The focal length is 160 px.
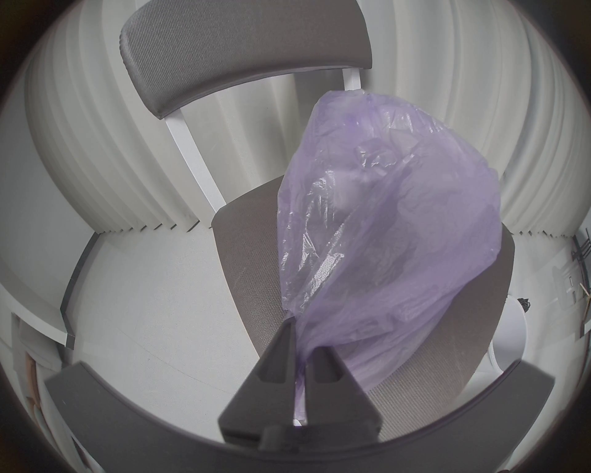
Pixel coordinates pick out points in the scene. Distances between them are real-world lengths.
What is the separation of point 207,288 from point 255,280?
62.6 cm

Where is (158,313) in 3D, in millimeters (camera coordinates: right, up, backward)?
(-668, -364, -577)

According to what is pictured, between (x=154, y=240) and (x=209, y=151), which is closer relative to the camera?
(x=209, y=151)

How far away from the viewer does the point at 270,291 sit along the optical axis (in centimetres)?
14.2

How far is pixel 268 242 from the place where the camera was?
0.581 ft

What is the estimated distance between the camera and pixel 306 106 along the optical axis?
0.327 metres

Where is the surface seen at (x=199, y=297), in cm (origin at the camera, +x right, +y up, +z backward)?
(-42.5, -26.0, -61.4)

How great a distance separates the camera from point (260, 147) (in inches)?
18.78

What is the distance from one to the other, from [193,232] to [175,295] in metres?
0.385

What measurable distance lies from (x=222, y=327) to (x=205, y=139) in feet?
2.272

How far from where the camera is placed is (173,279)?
682 mm

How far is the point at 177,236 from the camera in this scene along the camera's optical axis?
0.867 metres

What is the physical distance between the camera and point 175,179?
59.8 centimetres

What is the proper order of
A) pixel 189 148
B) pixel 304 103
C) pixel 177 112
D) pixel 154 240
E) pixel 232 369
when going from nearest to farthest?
pixel 177 112, pixel 189 148, pixel 304 103, pixel 232 369, pixel 154 240

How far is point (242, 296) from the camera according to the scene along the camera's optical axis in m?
0.147

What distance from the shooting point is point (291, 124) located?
41.7 cm

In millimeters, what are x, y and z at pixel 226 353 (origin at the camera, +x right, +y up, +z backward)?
(-251, -419, -469)

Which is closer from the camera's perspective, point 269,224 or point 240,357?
point 269,224

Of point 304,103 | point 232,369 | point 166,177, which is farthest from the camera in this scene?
point 166,177

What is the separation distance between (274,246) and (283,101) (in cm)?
47.1

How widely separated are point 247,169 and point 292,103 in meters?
0.279

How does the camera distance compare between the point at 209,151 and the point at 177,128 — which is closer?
the point at 177,128

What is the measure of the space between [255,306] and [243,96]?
522mm
